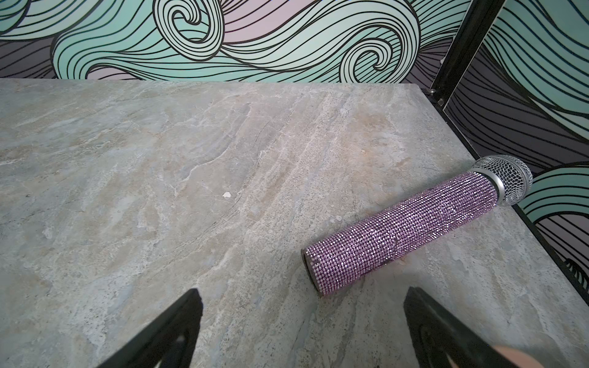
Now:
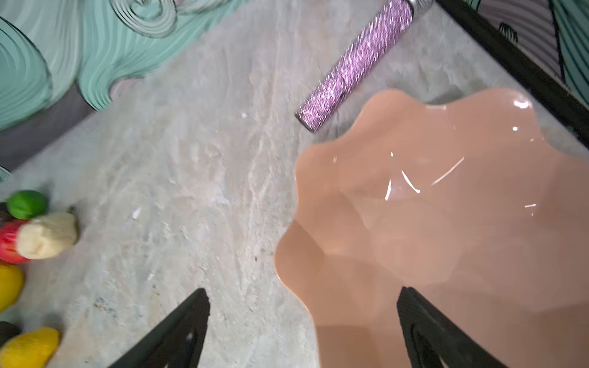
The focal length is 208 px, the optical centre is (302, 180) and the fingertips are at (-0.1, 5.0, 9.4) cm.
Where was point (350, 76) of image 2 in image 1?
[404, 241]
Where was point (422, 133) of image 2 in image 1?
out of view
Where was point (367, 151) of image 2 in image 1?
out of view
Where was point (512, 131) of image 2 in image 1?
out of view
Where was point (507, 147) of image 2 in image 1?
out of view
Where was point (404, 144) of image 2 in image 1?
out of view
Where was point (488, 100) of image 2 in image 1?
out of view
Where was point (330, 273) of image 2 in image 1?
out of view
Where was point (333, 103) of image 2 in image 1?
[369, 267]
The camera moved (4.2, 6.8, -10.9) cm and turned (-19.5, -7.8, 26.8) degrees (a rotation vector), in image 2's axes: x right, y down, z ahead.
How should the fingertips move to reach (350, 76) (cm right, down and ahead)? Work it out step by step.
In image 1: (404, 241)
Lens distortion: small
Corrected for the turn = (404, 241) rotated by (19.5, 7.8, -26.8) degrees = (442, 110)
Disparity in x = 442 - 350 = 92 px
Pixels from centre = 442 - 302 = 140 px
Depth = (focal length × move right - pixels from centre × move ahead) / disparity = (208 × 4.2 - 140 × (-10.9)) / 92 = (873.6 - (-1526)) / 92 = 2399.6 / 92 = 26.1 cm
Right of the camera ≈ 5.9 cm
Down from the camera ≈ -12.3 cm
From the fingertips = (right, down, depth) - fingertips = (5.9, -12.3, 26.1) - (-0.1, 5.0, 9.4) = (6.0, -17.3, 16.7) cm
Between the fingers? no
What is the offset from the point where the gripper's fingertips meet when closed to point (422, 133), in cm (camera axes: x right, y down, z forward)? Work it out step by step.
In image 1: out of view, so can't triangulate
Depth ≈ 21.5 cm
Right of the camera ≈ 12.3 cm
Down from the camera ≈ -4.6 cm
From the fingertips = (right, down, depth) - fingertips = (12.3, -4.6, 21.5) - (-0.1, 5.0, 9.4) = (12.4, -9.6, 12.1) cm
Between the fingers? no
